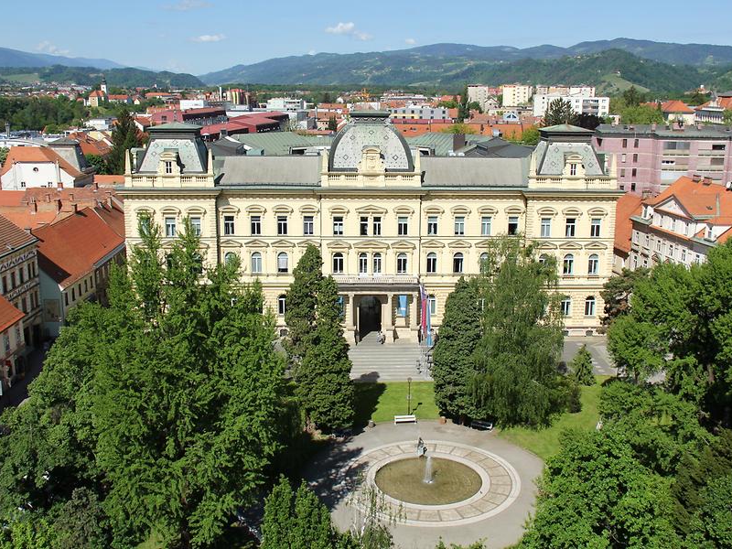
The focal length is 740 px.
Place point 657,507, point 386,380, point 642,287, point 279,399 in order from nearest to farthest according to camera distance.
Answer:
point 657,507
point 279,399
point 642,287
point 386,380

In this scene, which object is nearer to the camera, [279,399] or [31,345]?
[279,399]

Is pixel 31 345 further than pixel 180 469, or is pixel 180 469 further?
pixel 31 345

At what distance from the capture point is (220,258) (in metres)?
64.6

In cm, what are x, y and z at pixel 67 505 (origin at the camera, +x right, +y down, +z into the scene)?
(-1238, 958, 3095)

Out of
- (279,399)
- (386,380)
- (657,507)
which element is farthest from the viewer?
(386,380)

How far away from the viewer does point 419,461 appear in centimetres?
4333

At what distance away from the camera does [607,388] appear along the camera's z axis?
135ft

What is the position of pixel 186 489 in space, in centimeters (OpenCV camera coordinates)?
(-750, 899, 3109)

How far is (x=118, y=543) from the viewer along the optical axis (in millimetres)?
30967

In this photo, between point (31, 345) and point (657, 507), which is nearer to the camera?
point (657, 507)

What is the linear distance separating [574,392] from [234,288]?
25.8 metres

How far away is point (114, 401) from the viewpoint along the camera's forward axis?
1164 inches

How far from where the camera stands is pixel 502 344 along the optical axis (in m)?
45.2

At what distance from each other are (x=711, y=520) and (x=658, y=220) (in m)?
47.1

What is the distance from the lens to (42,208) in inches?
3100

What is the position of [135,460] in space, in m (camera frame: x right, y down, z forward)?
(-9.11, 7.37, 29.53)

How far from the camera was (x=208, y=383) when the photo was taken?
100 ft

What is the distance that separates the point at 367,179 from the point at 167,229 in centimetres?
1753

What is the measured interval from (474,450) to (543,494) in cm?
1524

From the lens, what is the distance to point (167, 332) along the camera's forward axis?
104ft

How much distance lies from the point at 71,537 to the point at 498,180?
4570 cm

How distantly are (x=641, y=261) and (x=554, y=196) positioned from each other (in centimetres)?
1644
